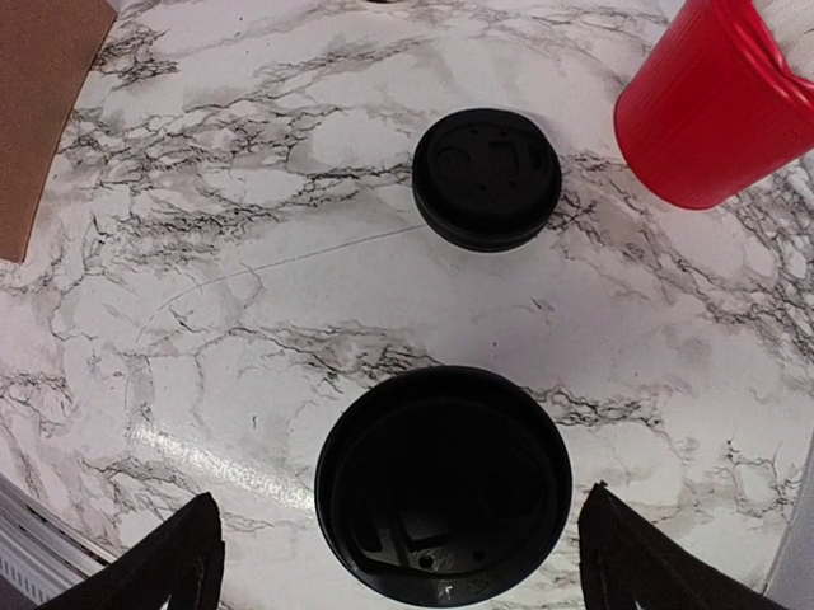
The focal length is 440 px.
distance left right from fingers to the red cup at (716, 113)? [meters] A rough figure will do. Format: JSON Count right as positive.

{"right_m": 0.15}

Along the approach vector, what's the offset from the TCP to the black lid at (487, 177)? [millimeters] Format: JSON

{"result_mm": 175}

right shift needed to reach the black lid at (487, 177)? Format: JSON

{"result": true}

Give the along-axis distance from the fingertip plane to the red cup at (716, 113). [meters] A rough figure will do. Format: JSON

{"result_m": 0.12}

